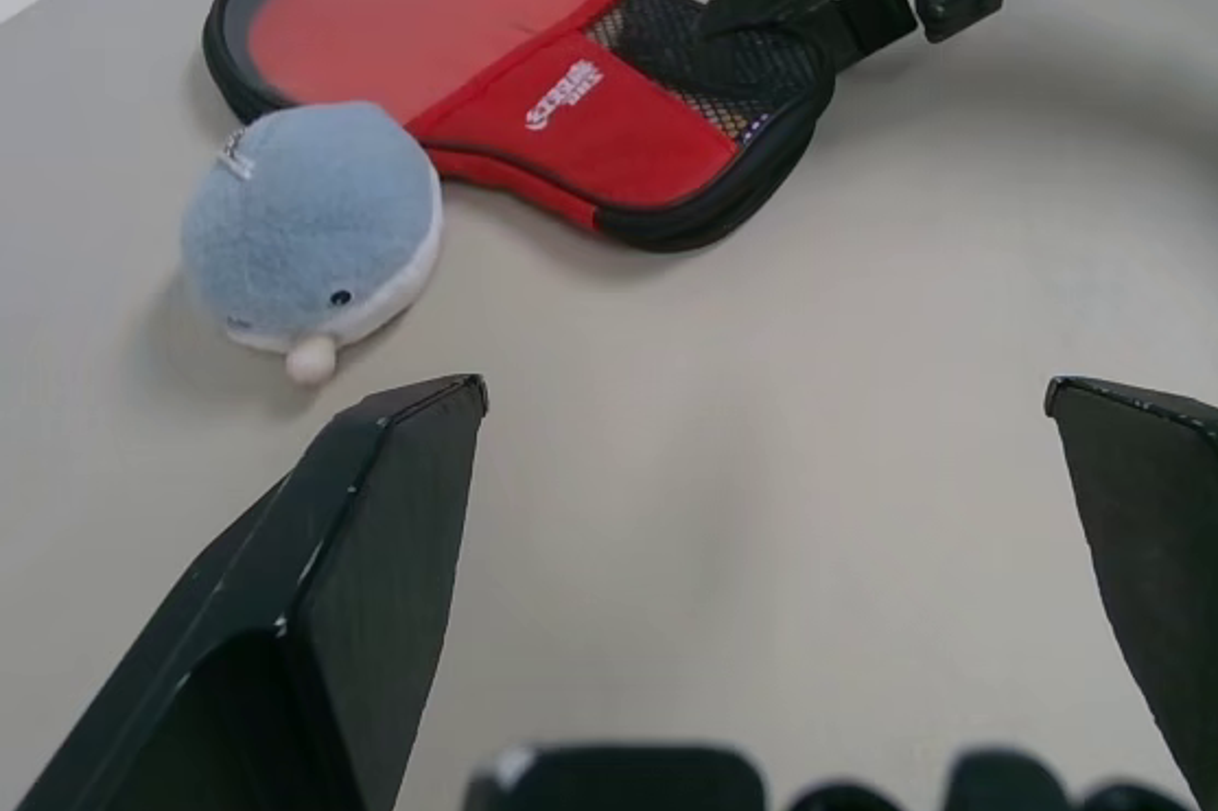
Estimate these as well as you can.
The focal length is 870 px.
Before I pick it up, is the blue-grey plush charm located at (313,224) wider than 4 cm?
Yes.
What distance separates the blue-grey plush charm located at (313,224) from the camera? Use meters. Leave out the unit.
0.246
